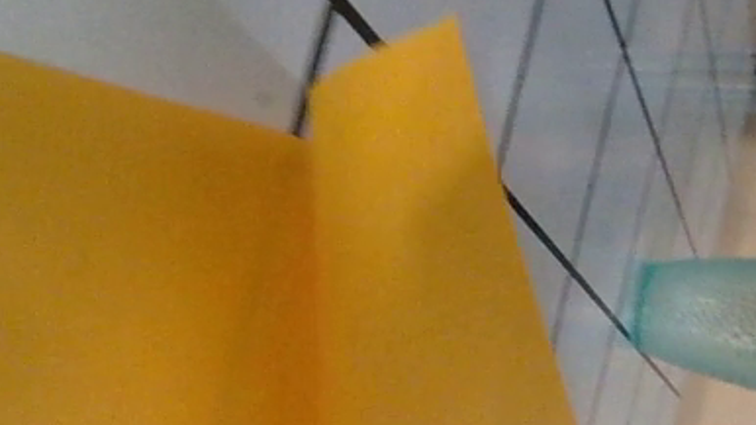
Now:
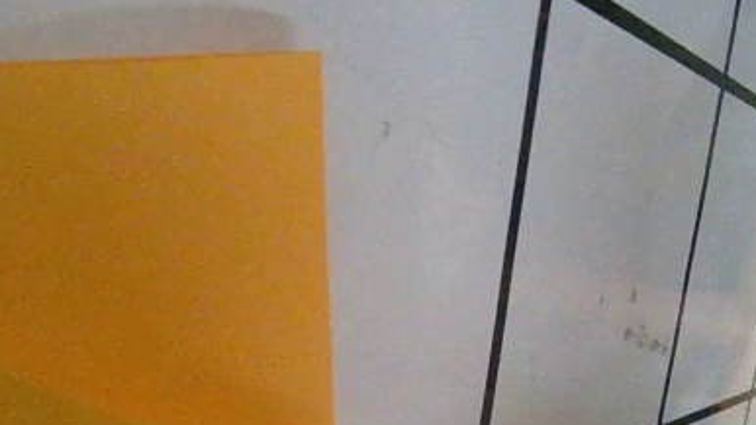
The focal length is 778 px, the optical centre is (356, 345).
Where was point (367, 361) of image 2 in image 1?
hidden
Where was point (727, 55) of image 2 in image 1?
[574, 258]
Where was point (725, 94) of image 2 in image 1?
[572, 279]
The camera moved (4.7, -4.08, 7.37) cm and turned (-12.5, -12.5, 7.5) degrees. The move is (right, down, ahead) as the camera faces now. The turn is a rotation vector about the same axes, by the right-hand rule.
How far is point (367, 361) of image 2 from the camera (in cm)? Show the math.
Match in image 1: hidden, so can't triangulate
Depth ≈ 12.0 cm
